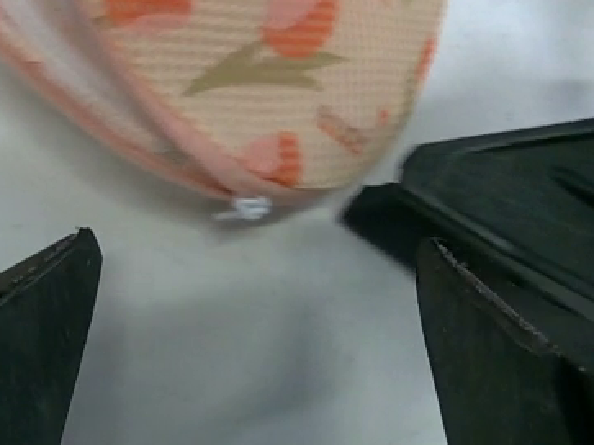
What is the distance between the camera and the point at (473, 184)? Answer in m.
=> Roughly 0.144 meters from the viewpoint.
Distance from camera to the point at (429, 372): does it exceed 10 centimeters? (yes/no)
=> yes
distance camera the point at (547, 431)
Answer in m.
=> Looks like 0.080 meters.
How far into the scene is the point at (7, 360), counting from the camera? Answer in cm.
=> Somewhere near 10.3 centimeters.
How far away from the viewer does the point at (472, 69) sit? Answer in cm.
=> Somewhere near 27.6 centimeters.
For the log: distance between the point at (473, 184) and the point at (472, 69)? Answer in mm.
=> About 149 millimeters, straight-line.
